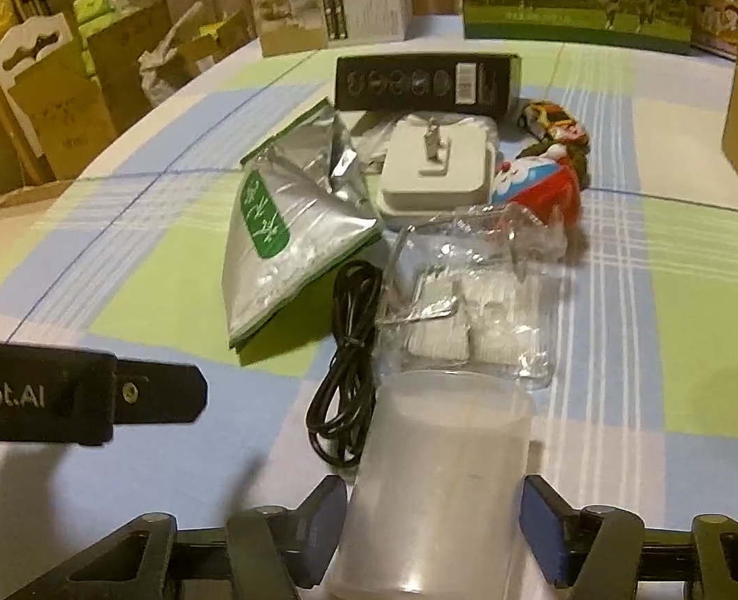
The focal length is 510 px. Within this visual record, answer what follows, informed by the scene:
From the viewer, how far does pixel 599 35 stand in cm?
50.7

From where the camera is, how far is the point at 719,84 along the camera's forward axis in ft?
1.380

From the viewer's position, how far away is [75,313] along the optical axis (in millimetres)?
286

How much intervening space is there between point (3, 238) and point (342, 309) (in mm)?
1254

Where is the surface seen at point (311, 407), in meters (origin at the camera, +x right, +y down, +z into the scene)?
(-0.021, 0.039, 0.186)

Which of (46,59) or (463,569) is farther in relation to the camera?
(46,59)

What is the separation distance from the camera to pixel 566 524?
3.57 inches

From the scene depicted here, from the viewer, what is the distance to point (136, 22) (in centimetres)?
108.7

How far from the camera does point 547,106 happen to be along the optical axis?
1.115 ft

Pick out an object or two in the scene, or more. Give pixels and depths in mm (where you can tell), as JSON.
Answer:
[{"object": "plastic container", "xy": [438, 501], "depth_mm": 119}, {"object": "long box", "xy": [425, 82], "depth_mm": 343}, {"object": "cable", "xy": [348, 369]}, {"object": "charger", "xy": [438, 175], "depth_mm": 268}]

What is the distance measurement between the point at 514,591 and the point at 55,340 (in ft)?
0.910

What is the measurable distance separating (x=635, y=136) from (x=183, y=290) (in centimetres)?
32.8

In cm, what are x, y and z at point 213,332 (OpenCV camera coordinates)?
(-7.6, 1.5, 24.8)

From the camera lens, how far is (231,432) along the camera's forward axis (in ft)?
0.658

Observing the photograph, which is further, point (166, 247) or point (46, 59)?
point (46, 59)

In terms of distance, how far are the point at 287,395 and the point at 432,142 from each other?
0.505 feet

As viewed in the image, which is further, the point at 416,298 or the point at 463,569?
the point at 416,298

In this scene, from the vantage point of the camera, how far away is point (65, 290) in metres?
0.308
